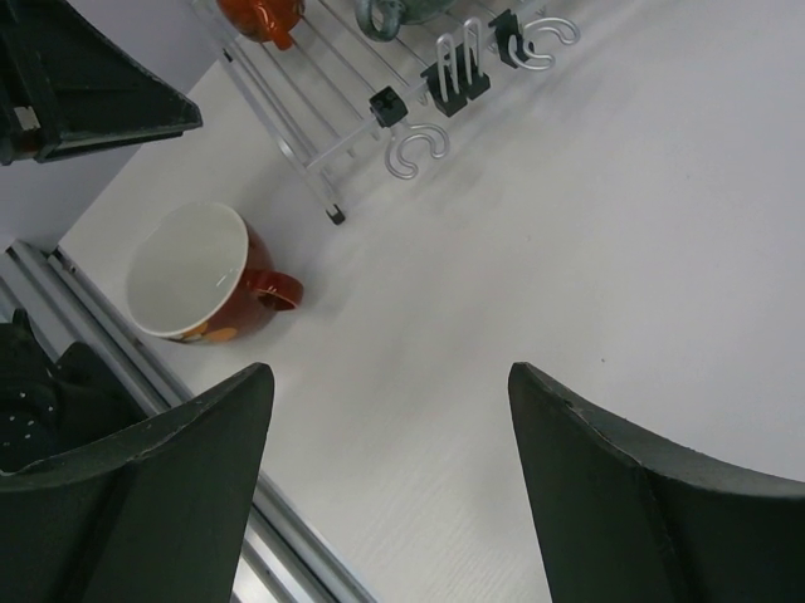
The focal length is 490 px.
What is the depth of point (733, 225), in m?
0.327
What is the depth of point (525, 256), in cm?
36.7
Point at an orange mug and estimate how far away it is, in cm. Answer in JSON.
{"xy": [203, 279], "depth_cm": 42.1}
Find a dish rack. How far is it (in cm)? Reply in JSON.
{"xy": [340, 93], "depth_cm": 48.3}
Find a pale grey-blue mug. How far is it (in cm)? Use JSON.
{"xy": [386, 32], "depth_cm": 40.8}
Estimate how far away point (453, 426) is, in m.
0.339
